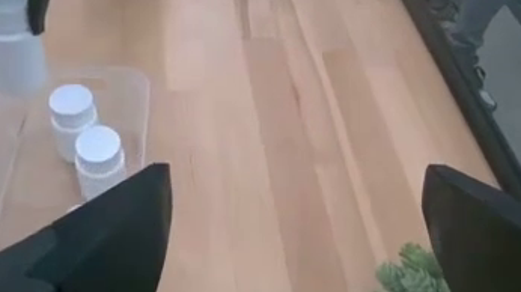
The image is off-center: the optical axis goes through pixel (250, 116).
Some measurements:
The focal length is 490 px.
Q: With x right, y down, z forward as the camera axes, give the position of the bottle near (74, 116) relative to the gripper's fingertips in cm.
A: -15.7, -1.6, 29.8
